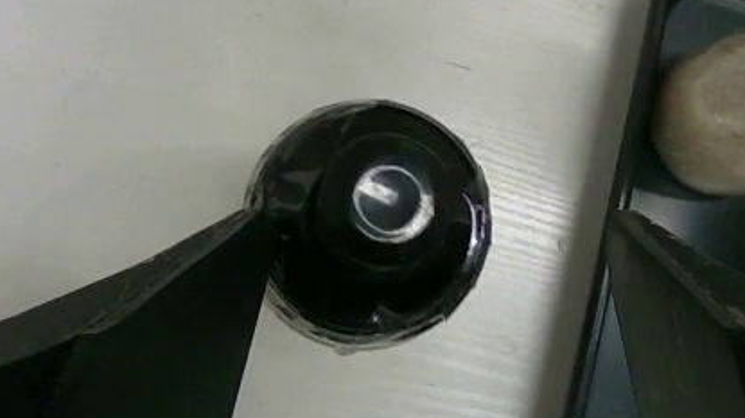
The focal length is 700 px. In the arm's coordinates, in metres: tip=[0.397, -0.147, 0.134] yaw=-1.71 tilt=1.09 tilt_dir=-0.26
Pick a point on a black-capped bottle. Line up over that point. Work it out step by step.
Black-capped bottle: at (372, 217)
Where the gripper would land: (429, 230)
Offset right in the image ~ -0.012 m
Offset up in the image ~ 0.002 m
Image right, in the arm's axes = (cos(yaw), sin(yaw)) = (cos(-1.71), sin(-1.71)) = (-0.139, -0.990)
Image up, in the arm's axes = (-sin(yaw), cos(yaw)) = (0.990, -0.139)
Move = offset right * image right + offset up * image up = -0.012 * (-0.139, -0.990) + 0.002 * (0.990, -0.139) = (0.004, 0.012) m
Target = tip + move = (0.397, -0.147) + (0.004, 0.012) = (0.401, -0.135) m
Distance to move = sqrt(0.004**2 + 0.012**2) = 0.013 m
Already lined up (within 0.02 m)? 0.013 < 0.02, so yes
